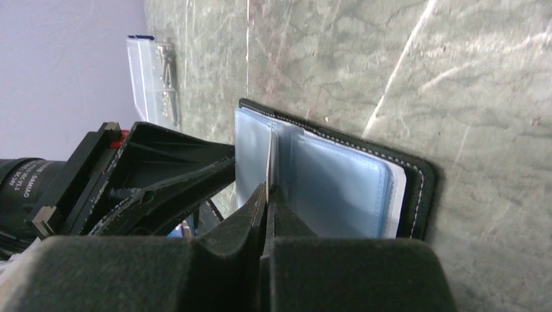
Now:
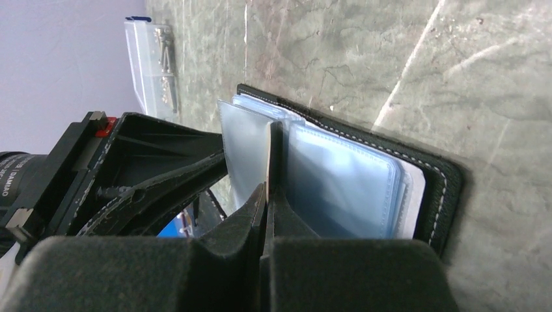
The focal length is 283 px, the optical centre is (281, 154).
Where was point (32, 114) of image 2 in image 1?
[33, 129]
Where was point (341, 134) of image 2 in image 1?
[336, 141]
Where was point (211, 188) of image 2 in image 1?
[213, 197]
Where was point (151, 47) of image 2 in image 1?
[152, 63]
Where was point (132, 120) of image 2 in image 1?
[143, 129]
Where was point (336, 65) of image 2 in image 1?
[330, 82]
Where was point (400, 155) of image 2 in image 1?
[386, 157]
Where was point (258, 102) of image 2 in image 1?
[258, 115]
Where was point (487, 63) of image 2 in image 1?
[450, 81]
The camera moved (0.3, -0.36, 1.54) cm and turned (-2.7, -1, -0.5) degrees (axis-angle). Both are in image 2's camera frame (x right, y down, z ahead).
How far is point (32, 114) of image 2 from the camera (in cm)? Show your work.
Same point in image 1: (33, 129)
Lens distortion: small
Corrected for the turn = (33, 129) rotated by (2.7, 1, 0.5) degrees = (41, 114)
Shift in x = 41 − 32 = 9 px, too small to triangulate
Depth by eye ≈ 57.2 cm
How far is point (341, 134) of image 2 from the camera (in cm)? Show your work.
Same point in image 1: (336, 141)
Lens distortion: small
Corrected for the turn = (336, 141) rotated by (2.7, 1, 0.5) degrees = (342, 128)
Shift in y = 128 − 134 = -6 px, too small to triangulate
Depth by eye ≈ 11.5 cm
